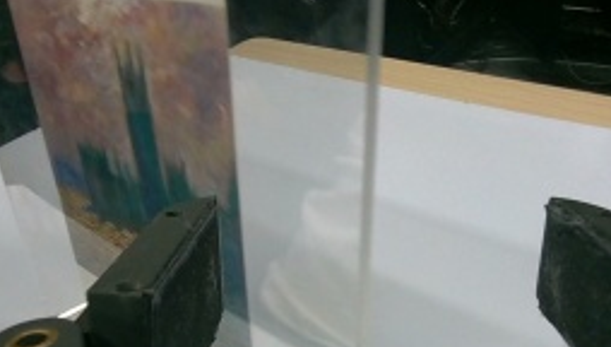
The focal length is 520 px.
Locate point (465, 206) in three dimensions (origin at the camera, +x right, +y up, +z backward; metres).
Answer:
(0.120, -0.024, -0.385)

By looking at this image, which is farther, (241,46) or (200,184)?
(200,184)

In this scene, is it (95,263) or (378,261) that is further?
(378,261)

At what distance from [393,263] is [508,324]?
0.085 metres

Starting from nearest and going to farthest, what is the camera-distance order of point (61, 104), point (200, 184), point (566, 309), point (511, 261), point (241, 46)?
point (566, 309), point (241, 46), point (200, 184), point (61, 104), point (511, 261)

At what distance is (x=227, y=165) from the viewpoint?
0.557 feet

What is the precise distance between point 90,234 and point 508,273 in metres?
0.246

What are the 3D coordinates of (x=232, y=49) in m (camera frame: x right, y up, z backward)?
(-0.021, 0.035, -0.152)

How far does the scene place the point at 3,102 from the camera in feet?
0.876

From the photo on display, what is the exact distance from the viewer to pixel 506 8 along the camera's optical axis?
2013 millimetres

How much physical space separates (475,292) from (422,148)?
0.552 feet

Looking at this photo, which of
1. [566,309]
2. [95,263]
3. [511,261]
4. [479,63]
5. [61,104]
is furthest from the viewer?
[479,63]

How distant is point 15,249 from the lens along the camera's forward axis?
0.431 meters

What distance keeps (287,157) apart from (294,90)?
0.066 feet

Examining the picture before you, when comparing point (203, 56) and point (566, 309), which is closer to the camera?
point (566, 309)

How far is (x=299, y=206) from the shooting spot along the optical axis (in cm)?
15.3

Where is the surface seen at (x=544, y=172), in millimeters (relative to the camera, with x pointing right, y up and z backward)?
(188, 1, -399)

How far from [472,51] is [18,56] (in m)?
2.038

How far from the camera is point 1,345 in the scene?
65mm

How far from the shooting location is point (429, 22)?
2.046 meters

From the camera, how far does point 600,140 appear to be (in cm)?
41.8

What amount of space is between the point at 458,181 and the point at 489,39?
6.083ft

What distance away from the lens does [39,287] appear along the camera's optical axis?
0.390 meters
